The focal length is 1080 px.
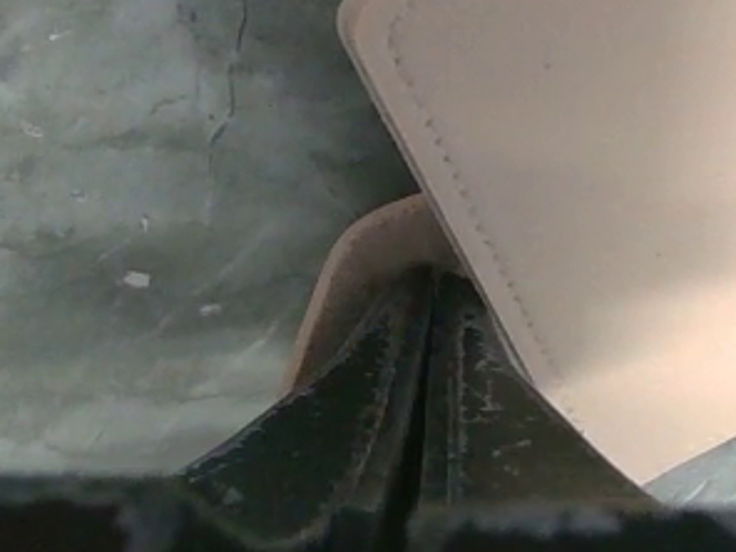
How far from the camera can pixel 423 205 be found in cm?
13.6

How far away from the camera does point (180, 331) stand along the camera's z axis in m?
0.151

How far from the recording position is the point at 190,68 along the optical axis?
12.3cm

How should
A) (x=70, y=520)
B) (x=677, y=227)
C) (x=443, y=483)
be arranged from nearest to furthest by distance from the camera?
1. (x=70, y=520)
2. (x=443, y=483)
3. (x=677, y=227)

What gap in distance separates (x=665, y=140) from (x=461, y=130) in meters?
0.027

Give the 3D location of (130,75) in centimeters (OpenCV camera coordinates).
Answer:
(-2.6, -2.3, 12.3)

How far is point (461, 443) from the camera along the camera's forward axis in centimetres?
8.8

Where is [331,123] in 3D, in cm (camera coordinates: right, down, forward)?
(-0.4, -1.9, 13.3)

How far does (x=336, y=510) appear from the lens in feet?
0.241

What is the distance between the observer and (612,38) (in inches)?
4.34

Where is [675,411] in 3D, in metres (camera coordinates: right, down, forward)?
(0.045, 0.020, 0.156)

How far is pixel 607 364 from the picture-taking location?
0.144m

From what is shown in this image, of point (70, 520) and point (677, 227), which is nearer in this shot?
point (70, 520)

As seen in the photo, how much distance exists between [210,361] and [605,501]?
8.9cm

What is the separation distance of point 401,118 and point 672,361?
6.2 centimetres

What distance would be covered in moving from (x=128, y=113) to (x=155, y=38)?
0.034ft

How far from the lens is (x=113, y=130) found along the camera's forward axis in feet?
0.418

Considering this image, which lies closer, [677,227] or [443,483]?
[443,483]

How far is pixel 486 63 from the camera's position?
107 millimetres

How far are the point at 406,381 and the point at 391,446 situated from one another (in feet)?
0.052

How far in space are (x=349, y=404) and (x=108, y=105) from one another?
1.94 inches

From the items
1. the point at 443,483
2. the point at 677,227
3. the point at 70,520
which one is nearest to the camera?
the point at 70,520
